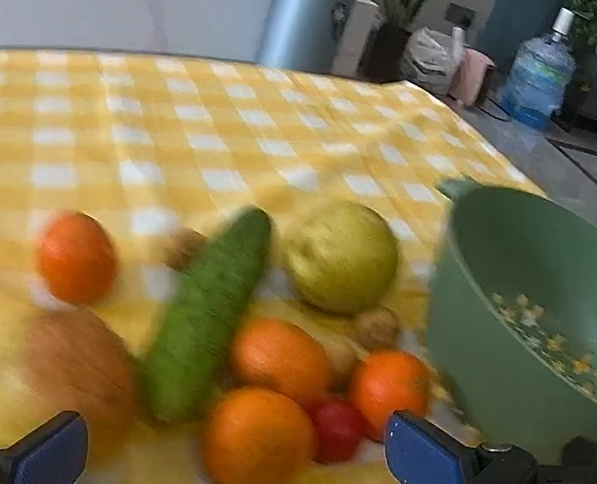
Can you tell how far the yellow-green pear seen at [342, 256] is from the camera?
The depth is 29.5 cm.

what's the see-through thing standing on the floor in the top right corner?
a large water bottle

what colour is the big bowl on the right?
the bowl is a dull green.

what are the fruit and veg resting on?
a checkered tablecloth

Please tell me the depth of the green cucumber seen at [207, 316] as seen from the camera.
Estimated at 24.6 cm.

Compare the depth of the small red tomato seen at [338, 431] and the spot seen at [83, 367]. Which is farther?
That would be the small red tomato.

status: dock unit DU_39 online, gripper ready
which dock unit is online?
the dock unit online is DU_39.

